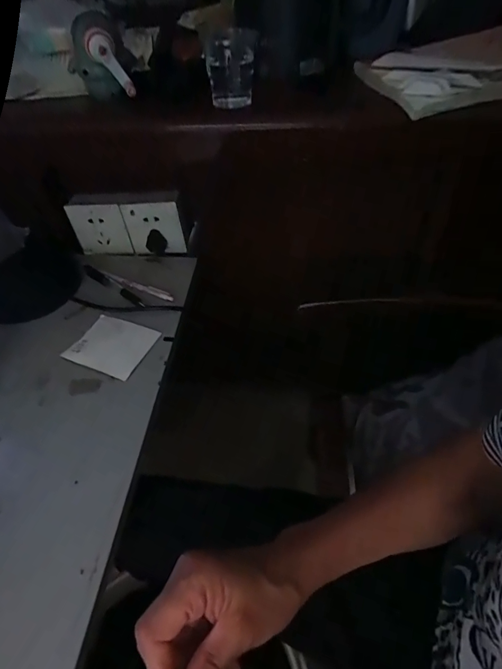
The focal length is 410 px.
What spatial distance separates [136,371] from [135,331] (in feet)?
0.222

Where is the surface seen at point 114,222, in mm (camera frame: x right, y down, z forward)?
(-213, -175, 632)

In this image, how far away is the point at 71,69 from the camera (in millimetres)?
498

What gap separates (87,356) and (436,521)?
0.408 m

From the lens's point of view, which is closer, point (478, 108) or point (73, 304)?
point (478, 108)

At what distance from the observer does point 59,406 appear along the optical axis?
0.458m

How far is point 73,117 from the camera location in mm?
550

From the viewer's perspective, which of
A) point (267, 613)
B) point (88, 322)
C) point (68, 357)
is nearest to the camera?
point (267, 613)

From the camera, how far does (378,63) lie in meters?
0.473

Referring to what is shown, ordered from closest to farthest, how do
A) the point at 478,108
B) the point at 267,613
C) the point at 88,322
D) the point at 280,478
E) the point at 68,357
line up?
the point at 267,613, the point at 478,108, the point at 68,357, the point at 88,322, the point at 280,478

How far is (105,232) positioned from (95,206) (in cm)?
4.4

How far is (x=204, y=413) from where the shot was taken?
80.3 centimetres

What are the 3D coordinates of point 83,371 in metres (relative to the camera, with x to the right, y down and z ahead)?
(-0.200, 0.044, 0.485)

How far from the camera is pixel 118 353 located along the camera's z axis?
0.500 m

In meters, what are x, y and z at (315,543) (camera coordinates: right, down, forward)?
(0.047, 0.151, 0.292)

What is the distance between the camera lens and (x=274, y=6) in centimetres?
47.7

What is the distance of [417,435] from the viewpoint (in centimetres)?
51.5

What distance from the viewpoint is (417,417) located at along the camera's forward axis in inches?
20.62

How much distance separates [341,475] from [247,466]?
179 mm

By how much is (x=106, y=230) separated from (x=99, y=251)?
0.044 meters

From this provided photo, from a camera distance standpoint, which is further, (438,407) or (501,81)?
(438,407)

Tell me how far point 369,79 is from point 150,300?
39.4 centimetres

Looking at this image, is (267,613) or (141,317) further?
(141,317)
